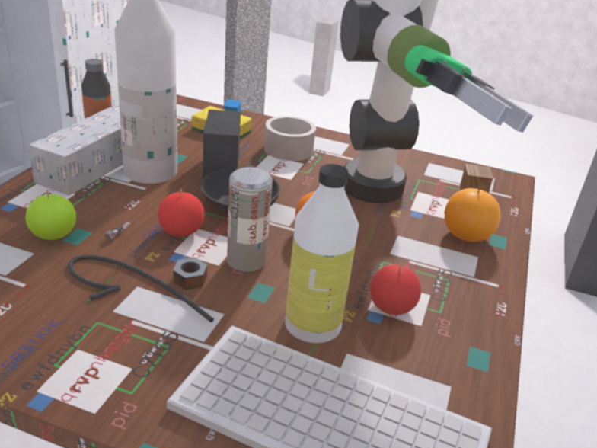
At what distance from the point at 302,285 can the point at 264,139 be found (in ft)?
1.816

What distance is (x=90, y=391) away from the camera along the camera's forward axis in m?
0.642

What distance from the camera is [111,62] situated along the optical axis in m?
2.387

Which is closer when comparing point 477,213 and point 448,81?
point 448,81

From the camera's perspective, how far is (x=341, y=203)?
65.6 cm

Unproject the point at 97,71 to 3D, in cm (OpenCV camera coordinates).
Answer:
(-34.1, -25.9, 106.5)

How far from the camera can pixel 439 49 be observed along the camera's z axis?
0.763 metres

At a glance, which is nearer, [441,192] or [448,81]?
[448,81]

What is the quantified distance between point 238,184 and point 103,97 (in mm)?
448

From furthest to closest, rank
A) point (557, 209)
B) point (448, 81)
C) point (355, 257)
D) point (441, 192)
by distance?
point (557, 209), point (441, 192), point (355, 257), point (448, 81)

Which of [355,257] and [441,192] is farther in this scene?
[441,192]

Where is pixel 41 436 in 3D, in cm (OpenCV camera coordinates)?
(-25.3, 20.9, 61.8)

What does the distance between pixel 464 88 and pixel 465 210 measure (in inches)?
10.38

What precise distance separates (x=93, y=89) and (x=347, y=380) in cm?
69.5

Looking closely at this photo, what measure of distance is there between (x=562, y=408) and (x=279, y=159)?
3.544ft

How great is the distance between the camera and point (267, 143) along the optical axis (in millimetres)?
1133

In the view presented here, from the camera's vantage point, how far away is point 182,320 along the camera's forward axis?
2.442 ft

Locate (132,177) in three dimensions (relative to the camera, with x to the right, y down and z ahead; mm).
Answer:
(-267, -75, 1011)

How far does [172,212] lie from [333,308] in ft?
0.914

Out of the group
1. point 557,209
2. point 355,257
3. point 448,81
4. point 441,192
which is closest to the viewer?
point 448,81

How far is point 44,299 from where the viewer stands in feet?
2.474

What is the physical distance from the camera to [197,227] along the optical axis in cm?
87.7

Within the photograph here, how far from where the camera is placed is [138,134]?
0.966 metres
